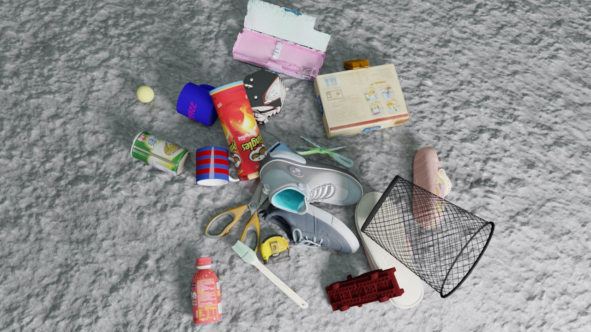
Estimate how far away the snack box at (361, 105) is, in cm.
106.5
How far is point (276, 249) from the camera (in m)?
0.948
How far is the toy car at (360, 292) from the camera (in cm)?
92.4
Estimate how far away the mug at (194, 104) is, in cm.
102.6
